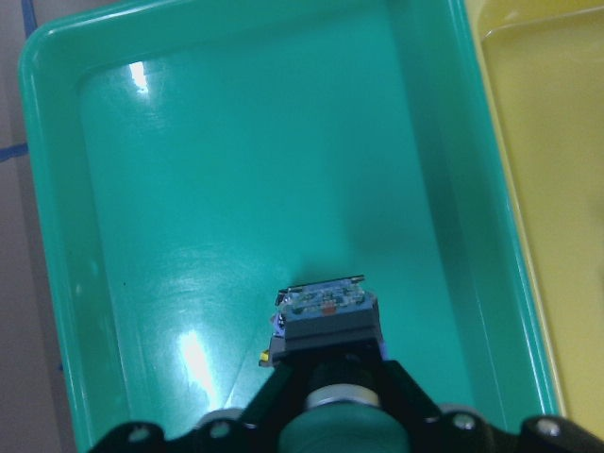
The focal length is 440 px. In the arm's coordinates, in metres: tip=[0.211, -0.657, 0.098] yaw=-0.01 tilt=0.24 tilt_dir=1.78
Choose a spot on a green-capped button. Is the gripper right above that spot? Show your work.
Green-capped button: pixel (327, 317)
Spot straight below the gripper: (334, 346)
Error right in the image ≈ -0.002 m
Error up in the image ≈ 0.024 m
Image right, in the arm's axes = (cos(yaw), sin(yaw)) = (cos(-0.01), sin(-0.01)) = (1.000, -0.010)
Image up, in the arm's axes = (-sin(yaw), cos(yaw)) = (0.010, 1.000)
Move = error right × image right + error up × image up = -0.002 × (1.000, -0.010) + 0.024 × (0.010, 1.000) = (-0.002, 0.024) m
New position = tip + move = (0.211, -0.657) + (-0.002, 0.024) = (0.209, -0.633) m
Length of the move = √((-0.002)² + 0.024²) = 0.024 m
Lined up (within 0.02 m)? 0.024 ≥ 0.02, so no
